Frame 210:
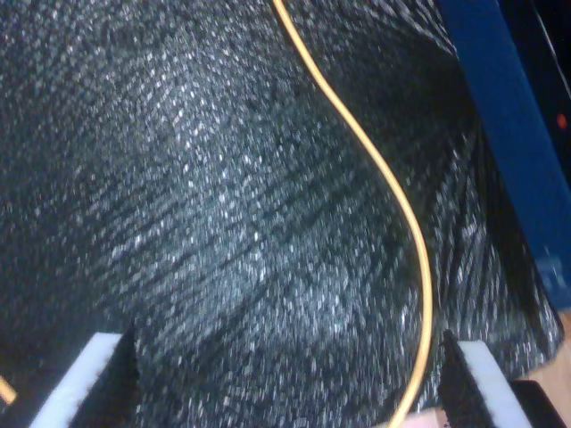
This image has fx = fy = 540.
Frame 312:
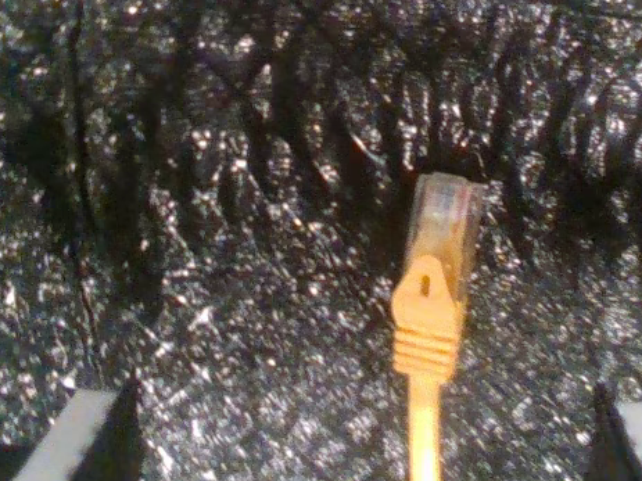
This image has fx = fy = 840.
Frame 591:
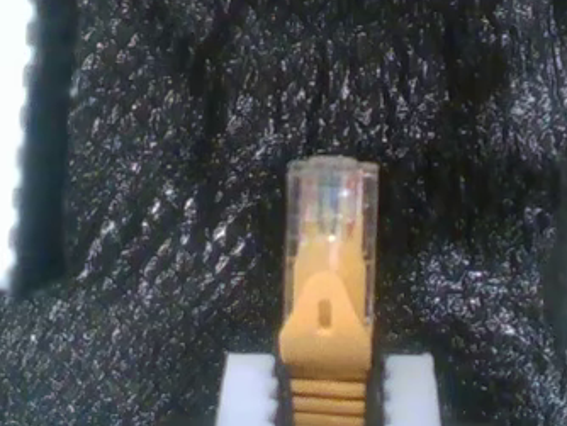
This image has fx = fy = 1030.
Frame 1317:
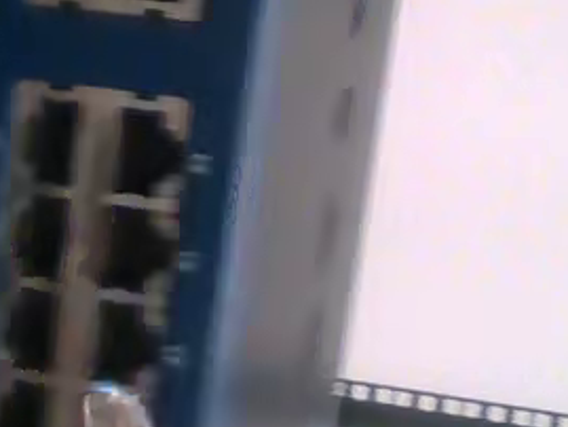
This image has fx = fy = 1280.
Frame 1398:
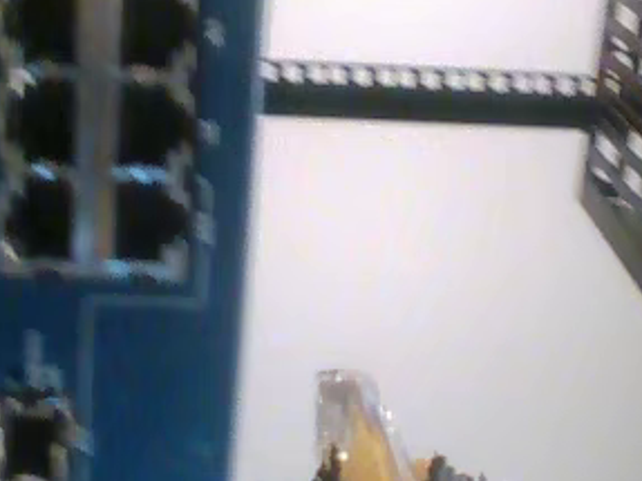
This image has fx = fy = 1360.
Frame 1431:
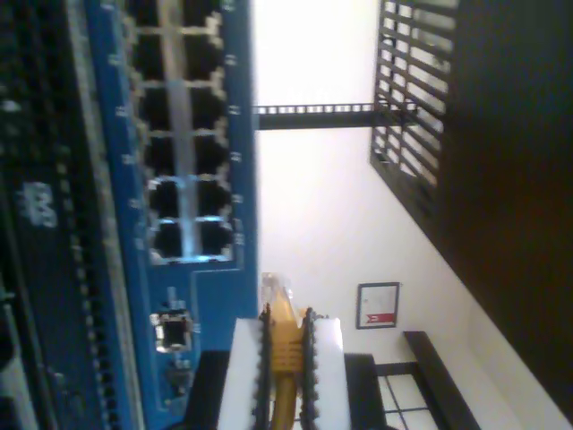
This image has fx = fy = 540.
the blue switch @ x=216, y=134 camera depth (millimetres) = 162
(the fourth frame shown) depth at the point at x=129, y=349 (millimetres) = 188
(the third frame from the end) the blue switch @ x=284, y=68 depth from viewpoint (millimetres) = 200
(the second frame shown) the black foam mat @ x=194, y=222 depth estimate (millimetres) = 156
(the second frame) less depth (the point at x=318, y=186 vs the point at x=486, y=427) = point at x=318, y=186
